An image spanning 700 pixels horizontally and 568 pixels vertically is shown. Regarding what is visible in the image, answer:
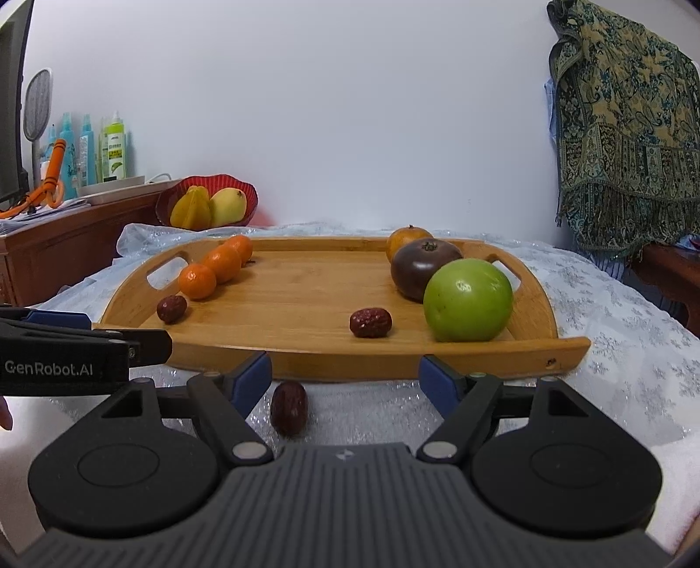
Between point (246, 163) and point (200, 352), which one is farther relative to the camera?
point (246, 163)

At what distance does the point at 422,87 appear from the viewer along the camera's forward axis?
24.52 inches

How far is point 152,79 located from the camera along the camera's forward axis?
658mm

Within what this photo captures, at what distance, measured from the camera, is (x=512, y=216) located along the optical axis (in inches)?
27.48

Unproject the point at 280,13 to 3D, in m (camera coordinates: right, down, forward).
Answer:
(-0.163, -0.646, 0.582)

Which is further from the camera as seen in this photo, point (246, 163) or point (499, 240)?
point (246, 163)

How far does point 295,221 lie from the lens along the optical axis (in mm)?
762

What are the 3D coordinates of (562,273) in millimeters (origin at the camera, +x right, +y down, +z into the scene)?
(281, -8, 360)

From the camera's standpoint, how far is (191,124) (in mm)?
700

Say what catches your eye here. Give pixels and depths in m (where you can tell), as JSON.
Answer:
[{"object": "red bowl", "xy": [250, 192]}, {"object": "green apple", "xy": [467, 299], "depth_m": 0.182}, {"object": "red date", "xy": [171, 309], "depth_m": 0.236}, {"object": "bamboo tray", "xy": [306, 363], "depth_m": 0.183}, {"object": "dark purple fruit", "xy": [419, 266], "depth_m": 0.261}]

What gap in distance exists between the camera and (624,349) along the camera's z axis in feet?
0.652

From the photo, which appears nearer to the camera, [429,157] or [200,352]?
[200,352]

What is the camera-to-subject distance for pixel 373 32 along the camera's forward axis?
23.03 inches

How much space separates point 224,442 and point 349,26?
812 millimetres

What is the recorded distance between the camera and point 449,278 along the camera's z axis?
19.4cm

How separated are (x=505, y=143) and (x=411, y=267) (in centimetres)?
57.5

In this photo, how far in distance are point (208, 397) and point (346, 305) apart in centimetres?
19.8

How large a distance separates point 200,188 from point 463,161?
55.4 centimetres
